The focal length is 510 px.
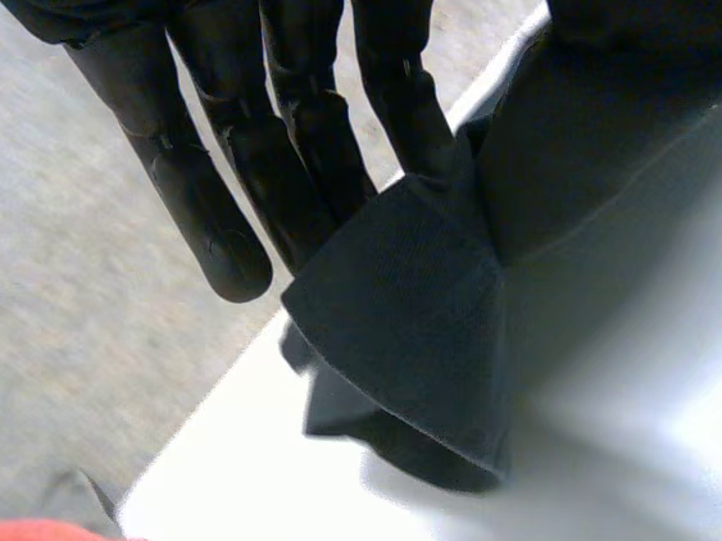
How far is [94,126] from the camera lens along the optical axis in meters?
0.597

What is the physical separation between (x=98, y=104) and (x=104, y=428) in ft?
1.272

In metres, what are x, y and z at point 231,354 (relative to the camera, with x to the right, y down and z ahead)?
(-0.172, 0.112, 0.669)

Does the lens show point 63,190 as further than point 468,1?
No

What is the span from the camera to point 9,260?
56.6 cm

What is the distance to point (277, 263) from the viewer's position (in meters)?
0.692

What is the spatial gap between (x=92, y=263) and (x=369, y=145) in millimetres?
399

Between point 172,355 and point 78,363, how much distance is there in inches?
4.11

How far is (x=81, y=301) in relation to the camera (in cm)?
59.5

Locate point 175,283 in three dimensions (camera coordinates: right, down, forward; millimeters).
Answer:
(-234, 17, 637)

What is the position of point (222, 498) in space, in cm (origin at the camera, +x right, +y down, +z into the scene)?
(-11.6, 19.0, 41.5)

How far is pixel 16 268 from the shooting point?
1.865ft

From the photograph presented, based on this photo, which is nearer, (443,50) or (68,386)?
(68,386)

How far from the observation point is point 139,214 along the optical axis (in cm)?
61.9

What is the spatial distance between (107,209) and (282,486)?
0.415m

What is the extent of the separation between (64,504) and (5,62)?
49.8 centimetres

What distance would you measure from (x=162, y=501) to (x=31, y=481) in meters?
0.192

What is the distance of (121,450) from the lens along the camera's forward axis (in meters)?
0.616

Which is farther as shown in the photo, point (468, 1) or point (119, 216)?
point (468, 1)

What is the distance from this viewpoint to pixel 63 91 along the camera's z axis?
22.97 inches

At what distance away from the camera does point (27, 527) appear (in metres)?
0.411
